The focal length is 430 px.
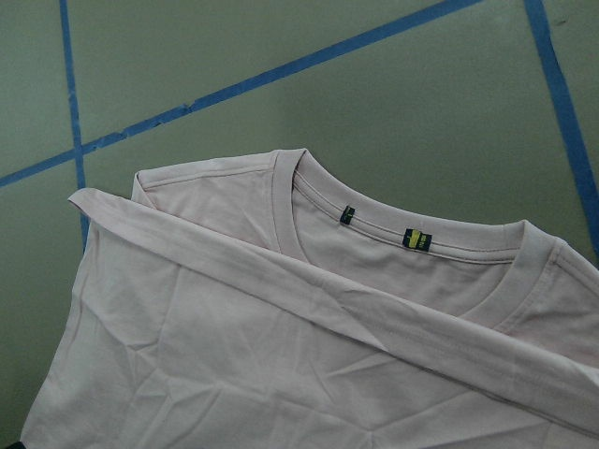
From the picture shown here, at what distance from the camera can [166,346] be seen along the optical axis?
1.165 feet

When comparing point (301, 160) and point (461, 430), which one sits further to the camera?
point (301, 160)

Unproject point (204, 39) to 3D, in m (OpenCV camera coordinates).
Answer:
(-0.082, -0.156, 0.367)

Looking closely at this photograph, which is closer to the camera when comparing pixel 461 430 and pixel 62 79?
pixel 461 430

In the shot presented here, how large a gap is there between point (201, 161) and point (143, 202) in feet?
0.220

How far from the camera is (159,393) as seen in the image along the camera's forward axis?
1.157 feet

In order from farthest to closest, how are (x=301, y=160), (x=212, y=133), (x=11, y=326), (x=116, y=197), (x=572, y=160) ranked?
(x=11, y=326), (x=116, y=197), (x=212, y=133), (x=301, y=160), (x=572, y=160)

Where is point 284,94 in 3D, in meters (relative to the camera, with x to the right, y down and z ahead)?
(-0.013, -0.099, 0.334)

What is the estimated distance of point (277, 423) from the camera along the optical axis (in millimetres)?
312

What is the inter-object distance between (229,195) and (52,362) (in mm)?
236

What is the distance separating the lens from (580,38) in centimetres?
26.0

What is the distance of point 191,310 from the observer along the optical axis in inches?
13.72

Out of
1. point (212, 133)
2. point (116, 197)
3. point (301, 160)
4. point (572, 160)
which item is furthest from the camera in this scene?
point (116, 197)

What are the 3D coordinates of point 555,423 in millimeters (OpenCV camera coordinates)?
(147, 116, 248)

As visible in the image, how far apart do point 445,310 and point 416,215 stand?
64 millimetres

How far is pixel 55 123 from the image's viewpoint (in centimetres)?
42.8

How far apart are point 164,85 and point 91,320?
219 millimetres

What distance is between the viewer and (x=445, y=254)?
27.9 centimetres

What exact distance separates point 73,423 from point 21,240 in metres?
0.184

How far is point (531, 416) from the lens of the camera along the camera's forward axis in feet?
0.831

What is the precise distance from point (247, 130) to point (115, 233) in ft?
0.488

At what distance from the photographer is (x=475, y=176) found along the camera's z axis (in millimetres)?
276

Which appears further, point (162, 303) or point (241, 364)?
point (162, 303)
